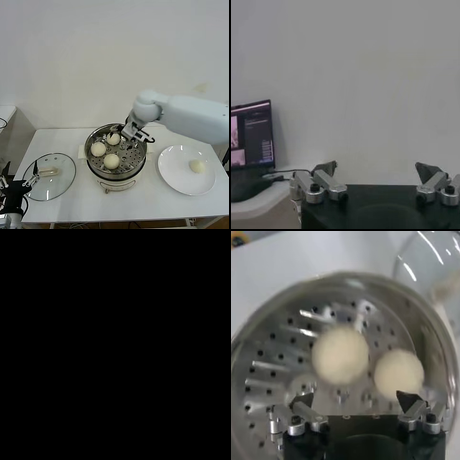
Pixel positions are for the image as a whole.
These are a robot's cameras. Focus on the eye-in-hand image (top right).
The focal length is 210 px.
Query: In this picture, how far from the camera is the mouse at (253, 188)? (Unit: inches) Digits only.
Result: 20.2
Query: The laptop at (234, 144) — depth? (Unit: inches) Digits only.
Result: 32.5
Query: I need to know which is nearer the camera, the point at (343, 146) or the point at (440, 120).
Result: point at (440, 120)
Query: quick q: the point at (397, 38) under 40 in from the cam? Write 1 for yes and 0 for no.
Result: 1
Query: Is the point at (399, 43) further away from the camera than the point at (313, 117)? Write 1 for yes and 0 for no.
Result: 0
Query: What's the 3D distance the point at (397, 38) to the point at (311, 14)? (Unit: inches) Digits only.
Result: 12.9
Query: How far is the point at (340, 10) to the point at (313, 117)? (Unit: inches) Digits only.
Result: 15.3
